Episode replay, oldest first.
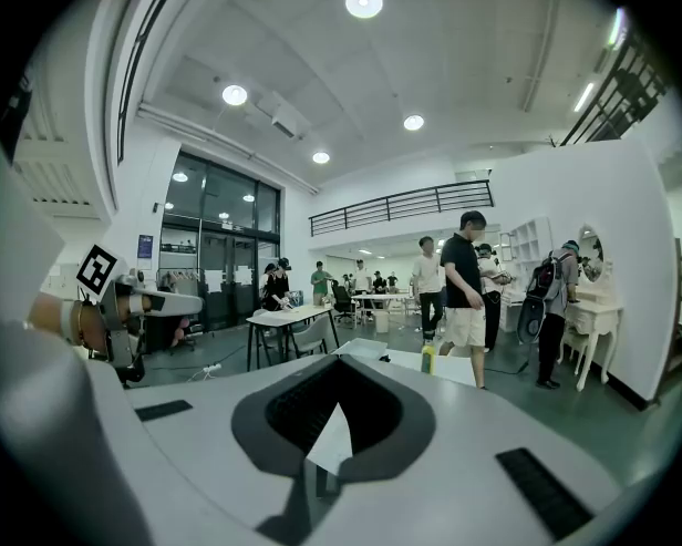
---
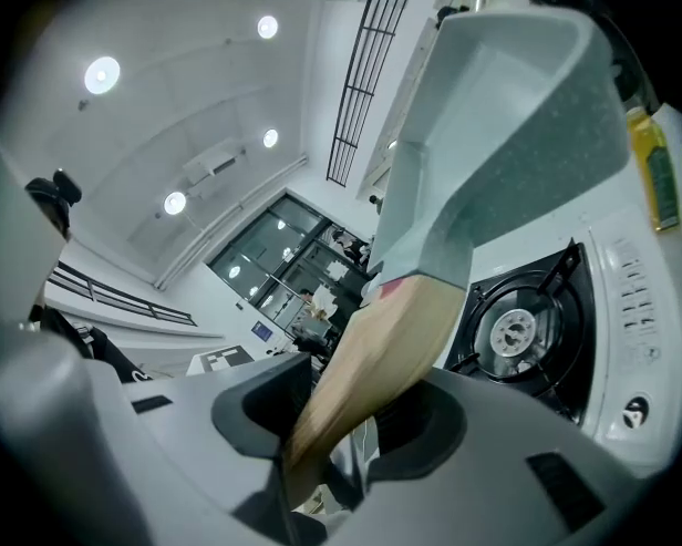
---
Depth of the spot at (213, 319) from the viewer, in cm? 359
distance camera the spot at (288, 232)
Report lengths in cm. 534
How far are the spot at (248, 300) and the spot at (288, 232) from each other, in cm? 253
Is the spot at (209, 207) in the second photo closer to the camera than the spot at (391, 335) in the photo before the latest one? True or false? false
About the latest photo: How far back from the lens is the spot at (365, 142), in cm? 397
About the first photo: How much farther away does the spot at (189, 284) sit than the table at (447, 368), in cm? 253
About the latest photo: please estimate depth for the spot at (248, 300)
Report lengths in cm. 423
